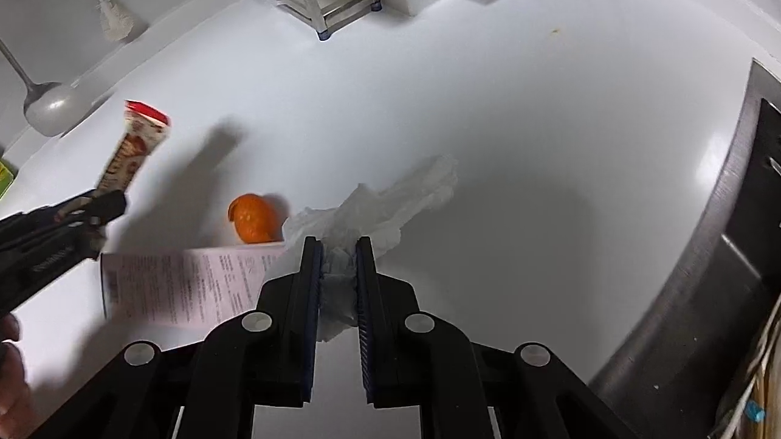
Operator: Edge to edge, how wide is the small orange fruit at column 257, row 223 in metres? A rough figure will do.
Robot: 0.03 m.
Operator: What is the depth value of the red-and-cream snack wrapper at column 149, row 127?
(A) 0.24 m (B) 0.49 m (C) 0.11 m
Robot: A
